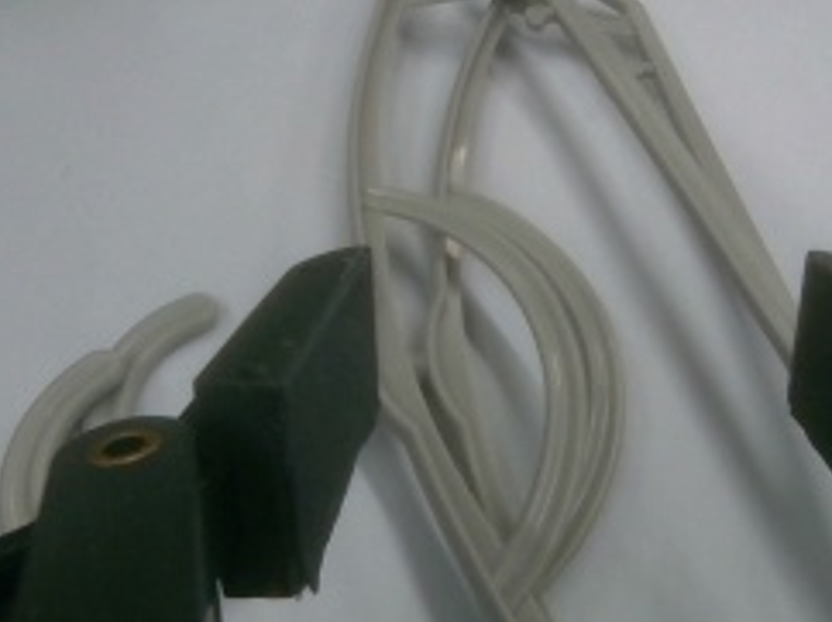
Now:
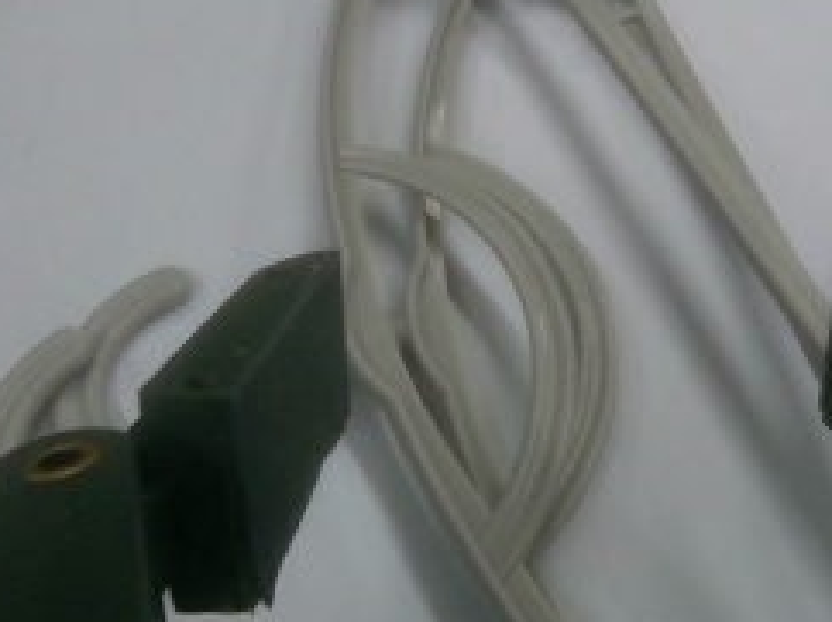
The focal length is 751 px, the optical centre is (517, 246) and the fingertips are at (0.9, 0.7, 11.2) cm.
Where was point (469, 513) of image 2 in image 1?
[483, 546]
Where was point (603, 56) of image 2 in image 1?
[617, 108]
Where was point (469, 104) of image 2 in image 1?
[489, 150]
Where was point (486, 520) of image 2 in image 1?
[499, 553]
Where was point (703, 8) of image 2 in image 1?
[713, 65]
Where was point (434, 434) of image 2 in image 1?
[451, 468]
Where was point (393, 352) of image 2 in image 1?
[413, 387]
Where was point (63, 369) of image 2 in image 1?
[95, 390]
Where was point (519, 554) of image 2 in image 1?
[529, 586]
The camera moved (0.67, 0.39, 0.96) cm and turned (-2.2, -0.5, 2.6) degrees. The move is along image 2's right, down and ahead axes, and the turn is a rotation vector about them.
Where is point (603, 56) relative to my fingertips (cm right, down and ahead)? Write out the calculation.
Same point in image 1: (617, 108)
Lens distortion: small
With the camera's turn undone = (617, 108) rotated by (2.2, 0.5, -2.6) degrees = (617, 73)
Parallax in y = 73 - 56 = 17 px
Pixels from centre = 73 - 246 = -173 px
Depth = (focal length · move down - pixels from centre · move ahead) / parallax = (751 · 0.39 - (-173) · 0.96) / 17 = (292.89 - (-166.08)) / 17 = 458.97 / 17 = 27.0 cm
Right of the camera = (x - centre x) · depth / focal length = (603 - 517) · 27.0 / 751 = 3.1 cm
Down from the camera = (y - centre y) · depth / focal length = (56 - 246) · 27.0 / 751 = -6.8 cm
From the fingertips = (right, down, depth) - fingertips = (3.1, -6.8, 27.0) - (0.9, 0.7, 11.2) = (2.2, -7.5, 15.8) cm
Between the fingers? no
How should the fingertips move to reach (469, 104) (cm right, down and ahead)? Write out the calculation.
Same point in image 1: (489, 150)
Lens distortion: small
With the camera's turn undone = (489, 150) rotated by (2.2, 0.5, -2.6) degrees = (490, 122)
Parallax in x = 490 - 469 = 21 px
Pixels from centre = 490 - 517 = -27 px
Depth = (focal length · move right - pixels from centre · move ahead) / parallax = (751 · 0.67 - (-27) · 0.96) / 21 = (503.17 - (-25.92)) / 21 = 529.09 / 21 = 25.2 cm
Right of the camera = (x - centre x) · depth / focal length = (469 - 517) · 25.2 / 751 = -1.6 cm
Down from the camera = (y - centre y) · depth / focal length = (104 - 246) · 25.2 / 751 = -4.8 cm
From the fingertips = (right, down, depth) - fingertips = (-1.6, -4.8, 25.2) - (0.9, 0.7, 11.2) = (-2.5, -5.5, 14.0) cm
Between the fingers? no
